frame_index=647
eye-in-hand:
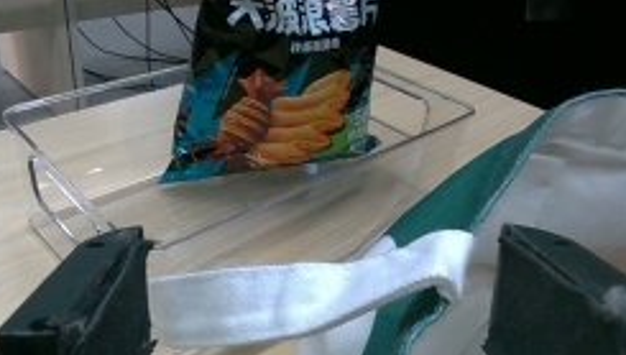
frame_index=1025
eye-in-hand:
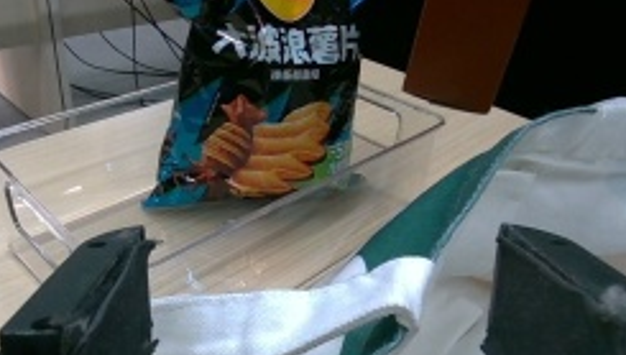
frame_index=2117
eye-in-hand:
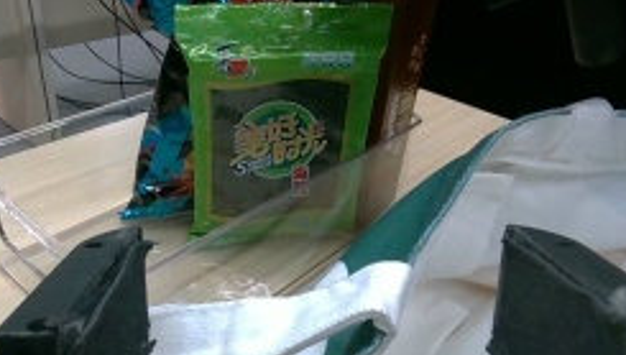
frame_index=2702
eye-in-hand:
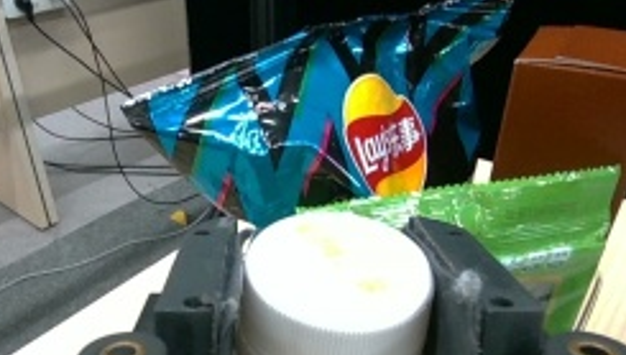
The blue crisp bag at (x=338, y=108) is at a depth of 21 cm.
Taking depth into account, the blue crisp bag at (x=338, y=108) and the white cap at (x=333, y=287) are 14 cm apart.
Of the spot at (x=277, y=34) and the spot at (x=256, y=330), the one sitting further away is the spot at (x=277, y=34).
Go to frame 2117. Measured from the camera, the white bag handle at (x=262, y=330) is 16 cm away.
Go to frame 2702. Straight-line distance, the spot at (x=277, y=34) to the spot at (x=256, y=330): 133 cm.
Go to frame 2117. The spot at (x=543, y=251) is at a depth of 9 cm.
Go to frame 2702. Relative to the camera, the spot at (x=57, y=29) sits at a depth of 139 cm.
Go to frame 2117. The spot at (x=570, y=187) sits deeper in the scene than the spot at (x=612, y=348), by 22 cm.
